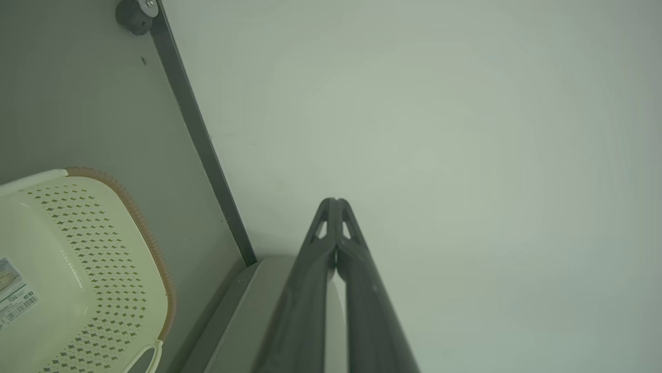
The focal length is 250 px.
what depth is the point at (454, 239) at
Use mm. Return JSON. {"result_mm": 711}
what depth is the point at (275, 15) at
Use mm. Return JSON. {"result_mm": 507}
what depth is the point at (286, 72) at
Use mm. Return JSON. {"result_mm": 562}
